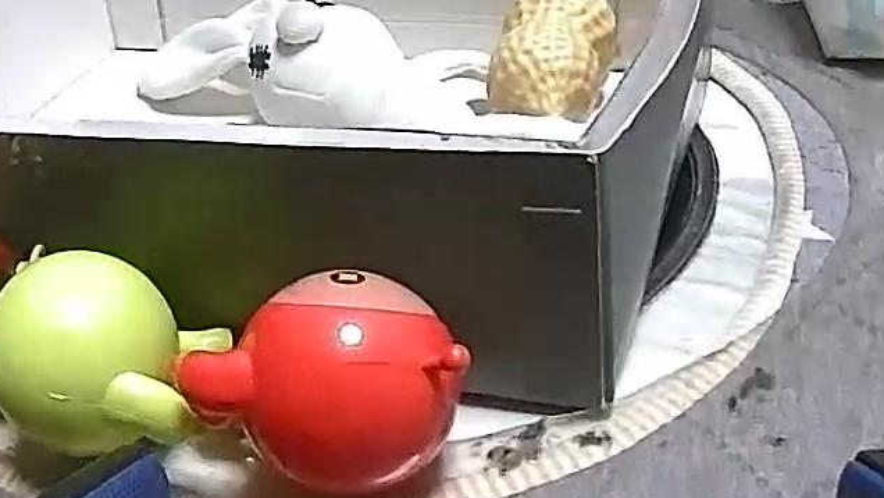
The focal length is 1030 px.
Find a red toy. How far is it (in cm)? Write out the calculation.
Location: (344, 376)
Edges: (254, 315), (439, 449)
Span in pixels = √((439 - 254)² + (449 - 315)²) = 228 px
Physical span ≈ 4.7 cm
Distance = focal length × physical span / span in pixels = 1030 × 4.7 / 228 = 21.2 cm
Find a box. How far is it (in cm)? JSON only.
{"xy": [513, 270], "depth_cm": 22.6}
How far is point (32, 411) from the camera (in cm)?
21.5
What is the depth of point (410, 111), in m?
0.316
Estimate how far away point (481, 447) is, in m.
0.237
